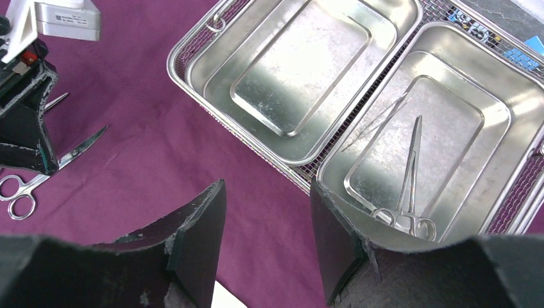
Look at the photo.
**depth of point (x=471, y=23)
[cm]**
28.7 centimetres

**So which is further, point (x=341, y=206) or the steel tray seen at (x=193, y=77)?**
the steel tray seen at (x=193, y=77)

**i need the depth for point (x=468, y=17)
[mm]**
285 millimetres

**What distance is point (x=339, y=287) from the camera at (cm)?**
9.0 centimetres

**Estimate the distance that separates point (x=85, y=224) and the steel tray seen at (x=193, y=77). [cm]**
19.4 centimetres

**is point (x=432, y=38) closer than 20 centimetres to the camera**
no

